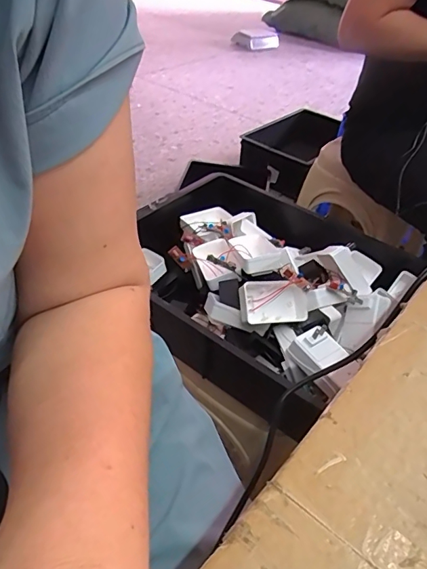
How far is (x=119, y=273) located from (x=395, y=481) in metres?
0.171

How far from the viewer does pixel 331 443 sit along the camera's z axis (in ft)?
0.705

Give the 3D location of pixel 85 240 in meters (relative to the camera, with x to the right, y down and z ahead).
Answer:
(-0.064, -0.022, 0.223)

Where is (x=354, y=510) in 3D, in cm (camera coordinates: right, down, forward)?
(5.9, 9.5, 19.0)

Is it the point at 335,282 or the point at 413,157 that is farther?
the point at 413,157

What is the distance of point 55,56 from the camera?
17.0 centimetres

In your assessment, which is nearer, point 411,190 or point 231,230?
point 231,230

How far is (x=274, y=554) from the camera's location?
176 millimetres

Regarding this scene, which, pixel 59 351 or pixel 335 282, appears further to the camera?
pixel 335 282

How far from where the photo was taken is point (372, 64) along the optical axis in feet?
3.058

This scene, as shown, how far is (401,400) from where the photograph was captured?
0.773 feet

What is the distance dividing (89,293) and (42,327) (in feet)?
0.097

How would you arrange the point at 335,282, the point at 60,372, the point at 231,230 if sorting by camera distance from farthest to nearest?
the point at 231,230
the point at 335,282
the point at 60,372

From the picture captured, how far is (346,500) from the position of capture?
7.58 inches

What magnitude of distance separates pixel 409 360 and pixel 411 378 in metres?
0.013

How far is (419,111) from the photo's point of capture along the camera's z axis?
840 millimetres

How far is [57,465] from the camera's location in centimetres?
16.3

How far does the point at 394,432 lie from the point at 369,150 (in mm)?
847

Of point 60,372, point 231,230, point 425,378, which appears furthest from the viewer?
point 231,230

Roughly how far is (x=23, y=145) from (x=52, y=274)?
0.074 m

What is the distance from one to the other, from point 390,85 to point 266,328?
23.53 inches

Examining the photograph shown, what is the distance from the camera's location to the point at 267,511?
0.188 m

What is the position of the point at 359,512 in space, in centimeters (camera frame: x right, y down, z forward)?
(6.1, 9.6, 18.9)
